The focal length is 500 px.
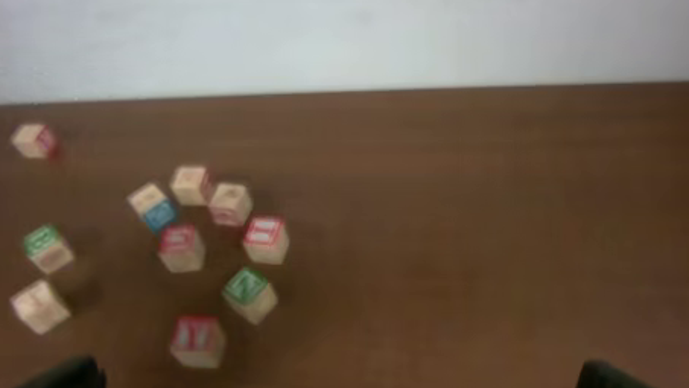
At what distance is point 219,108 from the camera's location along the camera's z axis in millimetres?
650

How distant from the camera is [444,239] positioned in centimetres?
46.3

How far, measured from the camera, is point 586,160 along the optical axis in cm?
51.3

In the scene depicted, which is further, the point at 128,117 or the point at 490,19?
the point at 128,117

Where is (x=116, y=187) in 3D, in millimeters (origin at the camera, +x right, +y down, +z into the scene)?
(-264, -7, 566)

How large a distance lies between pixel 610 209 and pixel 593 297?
0.104m

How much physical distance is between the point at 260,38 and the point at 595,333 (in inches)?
18.66

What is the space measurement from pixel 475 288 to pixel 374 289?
8.6 centimetres

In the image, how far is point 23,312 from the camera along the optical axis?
0.423 metres

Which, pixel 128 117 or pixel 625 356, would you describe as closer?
pixel 625 356

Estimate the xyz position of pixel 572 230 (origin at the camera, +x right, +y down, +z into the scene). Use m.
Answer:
(0.210, 0.034, 0.456)

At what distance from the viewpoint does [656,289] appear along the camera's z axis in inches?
15.98

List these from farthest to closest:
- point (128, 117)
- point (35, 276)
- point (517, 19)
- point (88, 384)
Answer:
point (128, 117) > point (517, 19) > point (35, 276) > point (88, 384)

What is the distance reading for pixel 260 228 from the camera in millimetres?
456

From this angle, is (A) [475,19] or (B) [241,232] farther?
(A) [475,19]

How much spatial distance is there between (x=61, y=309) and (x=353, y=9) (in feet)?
1.411

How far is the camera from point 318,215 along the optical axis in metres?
0.502

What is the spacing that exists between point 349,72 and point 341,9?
0.273ft

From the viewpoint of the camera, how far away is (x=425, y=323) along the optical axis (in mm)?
407

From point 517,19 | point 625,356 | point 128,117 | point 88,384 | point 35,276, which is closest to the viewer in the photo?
point 88,384

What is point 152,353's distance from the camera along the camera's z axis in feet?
1.363

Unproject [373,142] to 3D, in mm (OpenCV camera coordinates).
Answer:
(33, -59, 568)

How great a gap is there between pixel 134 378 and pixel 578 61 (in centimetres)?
57.0
